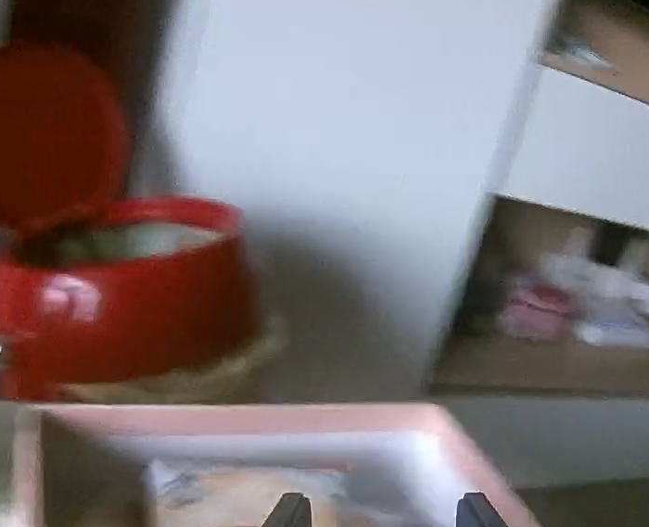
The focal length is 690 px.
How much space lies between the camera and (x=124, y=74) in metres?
0.924

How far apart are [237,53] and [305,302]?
349 millimetres

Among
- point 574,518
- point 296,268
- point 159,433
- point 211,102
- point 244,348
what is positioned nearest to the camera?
point 159,433

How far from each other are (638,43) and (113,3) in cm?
85.4

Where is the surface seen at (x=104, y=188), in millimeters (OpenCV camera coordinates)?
(-226, -80, 688)

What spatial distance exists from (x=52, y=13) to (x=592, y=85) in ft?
2.606

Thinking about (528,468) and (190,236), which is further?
(528,468)

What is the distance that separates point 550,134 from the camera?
0.966 m

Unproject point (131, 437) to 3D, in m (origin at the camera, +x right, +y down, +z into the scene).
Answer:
(-0.086, 0.075, 0.291)

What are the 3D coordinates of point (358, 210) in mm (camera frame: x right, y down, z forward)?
(44, -70, 911)

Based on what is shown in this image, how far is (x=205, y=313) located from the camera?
552 mm

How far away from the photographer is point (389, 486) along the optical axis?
340 millimetres

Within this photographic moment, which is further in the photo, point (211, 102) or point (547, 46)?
point (547, 46)

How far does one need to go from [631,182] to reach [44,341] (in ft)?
3.000

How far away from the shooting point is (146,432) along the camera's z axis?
29.3cm

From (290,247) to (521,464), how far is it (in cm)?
66.0

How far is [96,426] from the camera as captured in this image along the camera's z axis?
0.284 metres

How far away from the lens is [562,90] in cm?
93.7

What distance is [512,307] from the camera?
4.079 feet

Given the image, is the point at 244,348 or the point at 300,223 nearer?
the point at 244,348

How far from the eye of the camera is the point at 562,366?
1247 millimetres

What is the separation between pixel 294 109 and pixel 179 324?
384mm

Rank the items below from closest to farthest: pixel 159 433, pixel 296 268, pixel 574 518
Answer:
pixel 159 433, pixel 296 268, pixel 574 518
